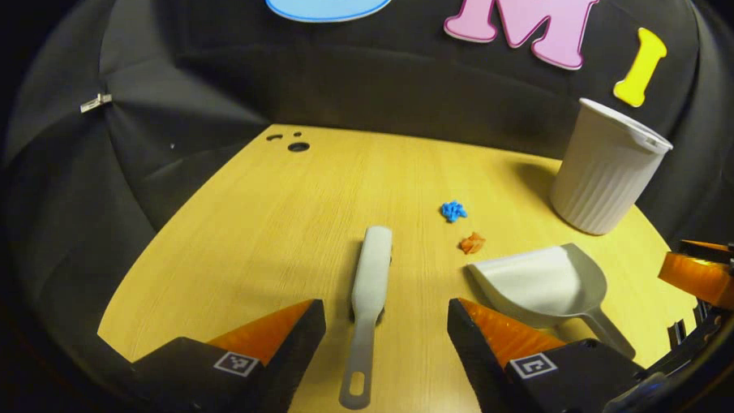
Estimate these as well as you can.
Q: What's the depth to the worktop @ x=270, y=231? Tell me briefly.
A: Roughly 0.38 metres.
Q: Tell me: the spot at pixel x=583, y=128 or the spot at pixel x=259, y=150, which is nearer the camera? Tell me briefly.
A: The closer one is the spot at pixel x=583, y=128.
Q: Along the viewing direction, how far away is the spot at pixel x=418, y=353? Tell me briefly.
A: About 0.24 metres.
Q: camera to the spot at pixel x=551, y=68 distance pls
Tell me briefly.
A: Maybe 0.41 metres.
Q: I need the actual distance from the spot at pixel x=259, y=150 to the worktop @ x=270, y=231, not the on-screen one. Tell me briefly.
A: Approximately 0.30 metres.
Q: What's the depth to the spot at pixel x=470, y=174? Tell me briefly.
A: The camera is 0.54 metres from the spot at pixel x=470, y=174.
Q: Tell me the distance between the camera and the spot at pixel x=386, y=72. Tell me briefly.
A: Roughly 0.51 metres.
